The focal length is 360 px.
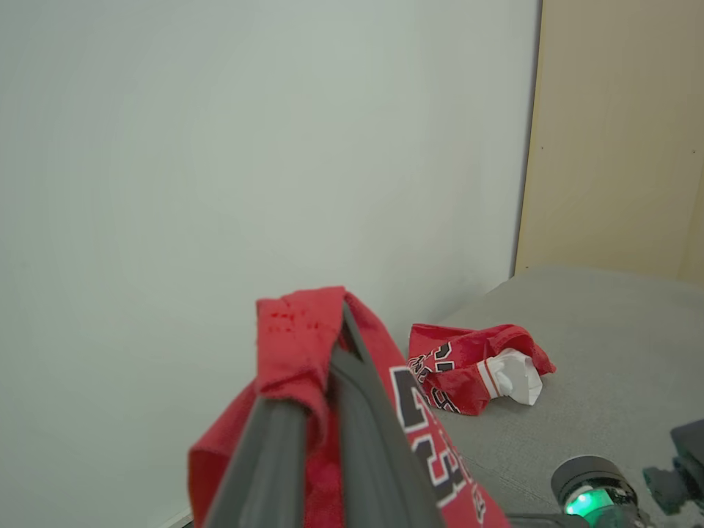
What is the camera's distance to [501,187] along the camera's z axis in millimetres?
1501

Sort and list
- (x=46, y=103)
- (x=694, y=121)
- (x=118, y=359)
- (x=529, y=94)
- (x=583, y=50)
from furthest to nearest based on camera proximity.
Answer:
(x=529, y=94), (x=583, y=50), (x=694, y=121), (x=118, y=359), (x=46, y=103)

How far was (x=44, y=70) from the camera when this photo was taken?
41.4cm

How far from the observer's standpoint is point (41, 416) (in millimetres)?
458

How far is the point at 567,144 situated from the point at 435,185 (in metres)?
0.675

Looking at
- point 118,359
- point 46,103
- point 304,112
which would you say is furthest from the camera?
point 304,112

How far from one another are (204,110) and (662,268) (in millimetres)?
1542

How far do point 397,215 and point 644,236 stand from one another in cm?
96.3

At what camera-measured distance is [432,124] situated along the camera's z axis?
3.532ft

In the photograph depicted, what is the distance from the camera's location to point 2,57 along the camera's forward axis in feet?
1.246

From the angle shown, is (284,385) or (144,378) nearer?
(284,385)

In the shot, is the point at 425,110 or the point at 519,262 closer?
the point at 425,110

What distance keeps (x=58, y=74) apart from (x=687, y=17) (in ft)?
5.312

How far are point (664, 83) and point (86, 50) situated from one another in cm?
157.6

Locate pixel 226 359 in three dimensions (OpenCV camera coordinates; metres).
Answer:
(-0.251, 0.192, 0.685)

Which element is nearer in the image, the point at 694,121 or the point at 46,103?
the point at 46,103

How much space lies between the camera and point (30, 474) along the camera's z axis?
453 mm

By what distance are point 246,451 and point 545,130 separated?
1717 mm

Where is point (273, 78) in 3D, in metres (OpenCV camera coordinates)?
(-0.147, -0.349, 0.670)

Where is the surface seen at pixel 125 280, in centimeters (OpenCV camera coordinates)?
(-35.7, 2.5, 52.4)

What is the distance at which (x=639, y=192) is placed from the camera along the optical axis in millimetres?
1331

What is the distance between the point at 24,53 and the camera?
1.295ft

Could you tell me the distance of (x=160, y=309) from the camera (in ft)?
1.878
